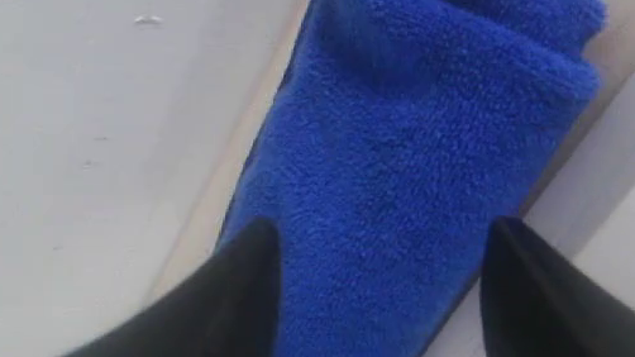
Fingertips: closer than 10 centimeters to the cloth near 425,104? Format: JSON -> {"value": true}
